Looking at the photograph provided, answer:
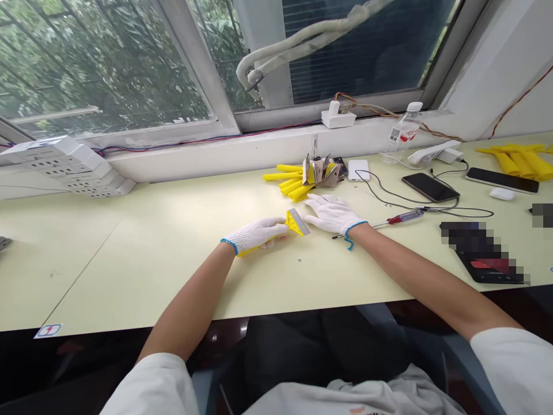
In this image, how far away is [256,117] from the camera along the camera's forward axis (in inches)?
25.42

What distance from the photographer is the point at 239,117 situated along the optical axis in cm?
64.2

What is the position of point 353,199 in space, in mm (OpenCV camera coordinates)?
(225, -30, 518)

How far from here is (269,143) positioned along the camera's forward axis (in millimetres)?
619

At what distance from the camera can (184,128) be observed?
0.651 metres

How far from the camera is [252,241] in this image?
375 mm

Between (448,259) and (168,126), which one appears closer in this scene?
(448,259)

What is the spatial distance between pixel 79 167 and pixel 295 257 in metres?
0.730

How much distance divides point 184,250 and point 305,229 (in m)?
0.406

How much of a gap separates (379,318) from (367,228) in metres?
0.402

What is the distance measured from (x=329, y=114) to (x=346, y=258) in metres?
0.581

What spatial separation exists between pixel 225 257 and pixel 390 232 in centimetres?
37.6

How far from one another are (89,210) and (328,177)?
34.11 inches

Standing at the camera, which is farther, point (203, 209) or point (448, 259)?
point (203, 209)

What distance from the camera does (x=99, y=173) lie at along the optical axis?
643mm

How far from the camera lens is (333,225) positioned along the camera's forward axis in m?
0.418

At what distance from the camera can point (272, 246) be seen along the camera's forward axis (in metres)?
0.440

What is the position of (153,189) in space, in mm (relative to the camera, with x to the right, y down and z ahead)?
(-475, -93, 748)

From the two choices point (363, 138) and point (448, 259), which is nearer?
point (448, 259)

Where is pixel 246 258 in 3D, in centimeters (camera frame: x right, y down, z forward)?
(-6.9, 15.9, 43.2)

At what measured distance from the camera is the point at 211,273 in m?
0.344
